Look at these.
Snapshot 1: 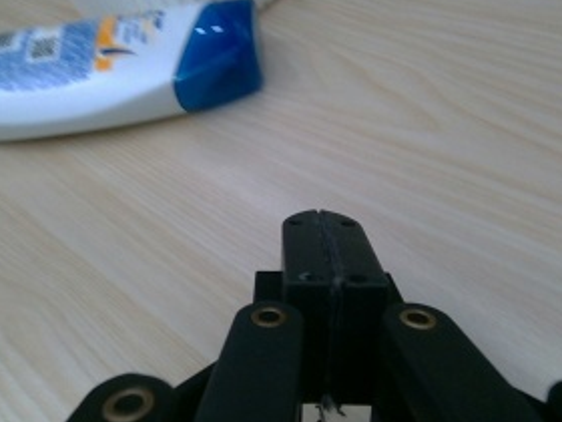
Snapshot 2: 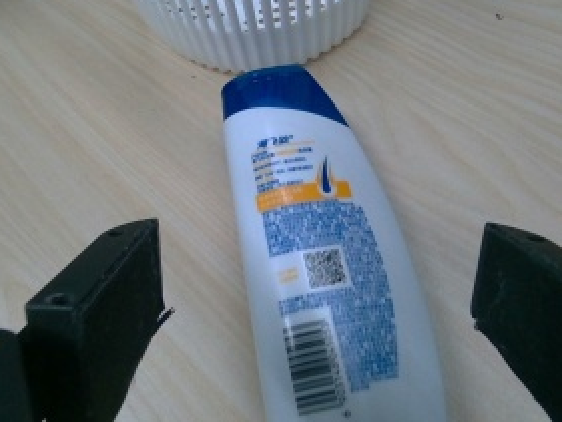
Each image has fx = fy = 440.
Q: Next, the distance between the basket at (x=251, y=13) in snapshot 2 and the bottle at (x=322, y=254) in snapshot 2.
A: 117 mm.
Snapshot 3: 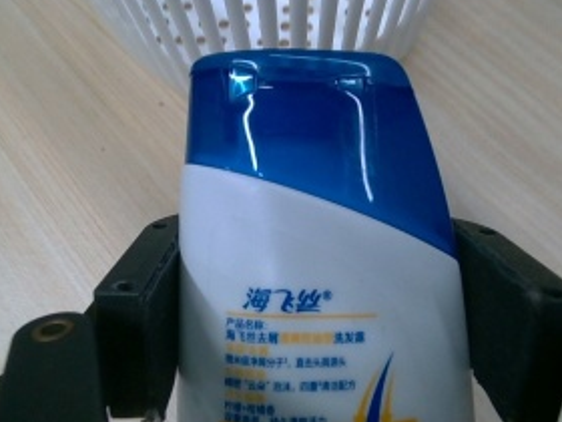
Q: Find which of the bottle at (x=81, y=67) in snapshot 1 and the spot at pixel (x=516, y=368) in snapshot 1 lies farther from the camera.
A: The bottle at (x=81, y=67) in snapshot 1.
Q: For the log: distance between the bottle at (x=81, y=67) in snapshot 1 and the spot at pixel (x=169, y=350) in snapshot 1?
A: 130 mm.
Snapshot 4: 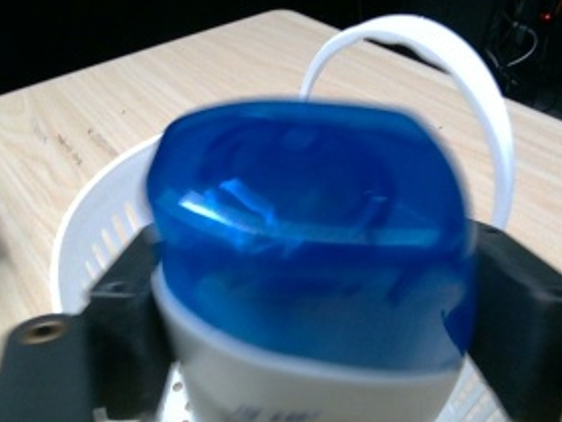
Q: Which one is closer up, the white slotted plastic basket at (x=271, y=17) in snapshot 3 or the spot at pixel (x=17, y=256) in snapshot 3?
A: The white slotted plastic basket at (x=271, y=17) in snapshot 3.
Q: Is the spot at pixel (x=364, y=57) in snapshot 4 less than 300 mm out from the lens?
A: No.
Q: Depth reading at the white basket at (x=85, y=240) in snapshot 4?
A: 154 mm.
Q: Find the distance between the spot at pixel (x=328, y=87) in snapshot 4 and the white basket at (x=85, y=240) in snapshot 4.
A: 312 mm.
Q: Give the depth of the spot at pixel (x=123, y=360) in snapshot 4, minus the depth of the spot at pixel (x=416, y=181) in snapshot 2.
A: -124 mm.
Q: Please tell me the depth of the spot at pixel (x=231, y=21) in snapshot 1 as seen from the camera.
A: 190 mm.
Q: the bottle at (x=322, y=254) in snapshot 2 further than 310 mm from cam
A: No.
